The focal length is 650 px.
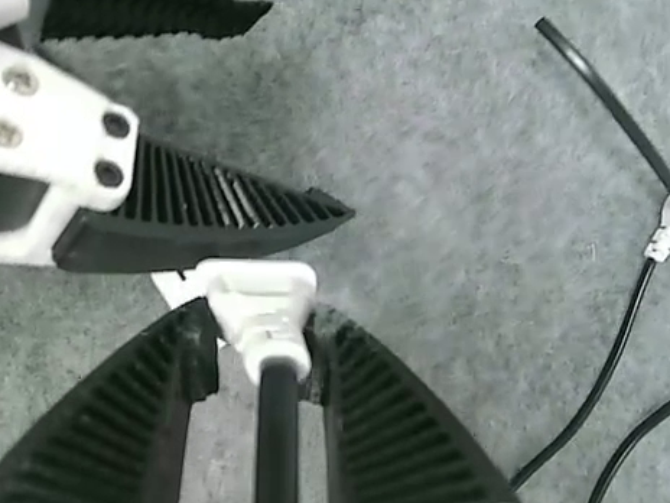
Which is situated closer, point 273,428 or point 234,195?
point 273,428

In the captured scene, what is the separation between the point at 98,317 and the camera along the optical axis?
0.778 ft

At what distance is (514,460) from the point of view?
0.984 ft

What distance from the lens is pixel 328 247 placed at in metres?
0.262

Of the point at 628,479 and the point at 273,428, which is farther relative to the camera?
the point at 628,479

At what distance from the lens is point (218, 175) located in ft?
0.462

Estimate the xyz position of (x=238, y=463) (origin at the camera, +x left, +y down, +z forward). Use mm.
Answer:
(38, 83, 259)

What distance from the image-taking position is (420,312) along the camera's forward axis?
0.911 feet

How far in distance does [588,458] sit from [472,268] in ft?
0.358

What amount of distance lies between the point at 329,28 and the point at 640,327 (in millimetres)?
199

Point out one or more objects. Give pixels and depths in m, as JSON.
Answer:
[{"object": "white two-prong plug", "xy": [260, 298], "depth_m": 0.126}]

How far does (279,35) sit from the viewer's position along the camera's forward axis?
24.7 centimetres

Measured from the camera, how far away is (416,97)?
0.880ft

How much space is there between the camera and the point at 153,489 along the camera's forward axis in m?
0.089

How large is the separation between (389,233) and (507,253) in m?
0.057

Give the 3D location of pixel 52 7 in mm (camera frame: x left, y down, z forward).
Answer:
(62, -53, 138)

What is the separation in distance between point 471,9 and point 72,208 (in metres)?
0.212

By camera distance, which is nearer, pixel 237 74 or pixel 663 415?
pixel 237 74
